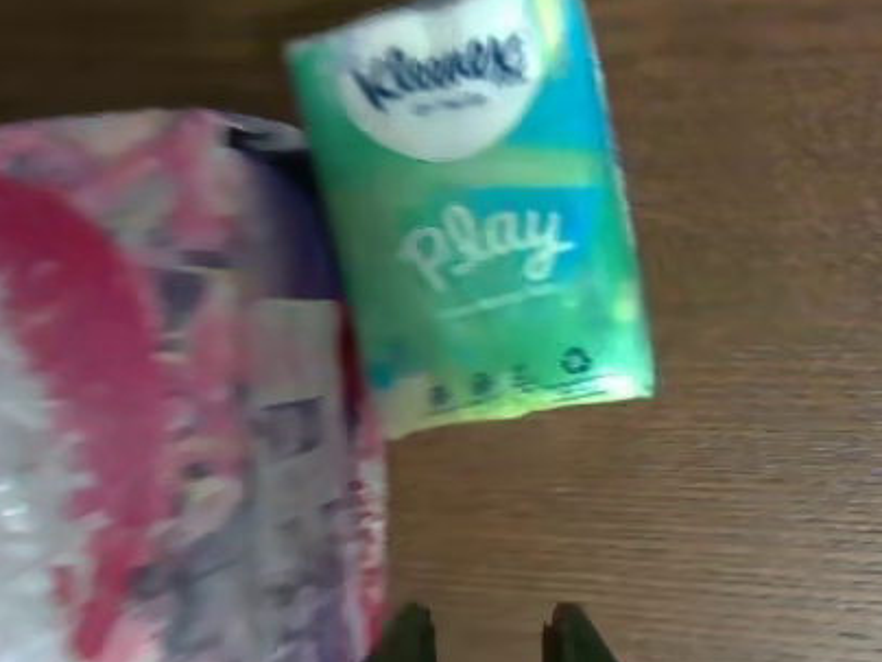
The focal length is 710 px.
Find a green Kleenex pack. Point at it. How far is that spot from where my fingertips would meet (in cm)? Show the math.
Where the fingertips would meet: at (479, 643), depth ~ 9.5 cm
Green Kleenex pack: at (477, 210), depth ~ 12.3 cm
Ahead = object depth - fingertip depth = 12.3 - 9.5 = 2.8 cm
Right of the fingertips ~ 0.0 cm
Down from the fingertips ~ -6.5 cm
Distance = sqrt(ahead**2 + right**2 + down**2) = sqrt(2.8**2 + 0.0**2 + (-6.5)**2) = 7.1 cm
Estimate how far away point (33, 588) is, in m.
0.12
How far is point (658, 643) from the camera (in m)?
0.16
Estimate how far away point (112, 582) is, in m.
0.11
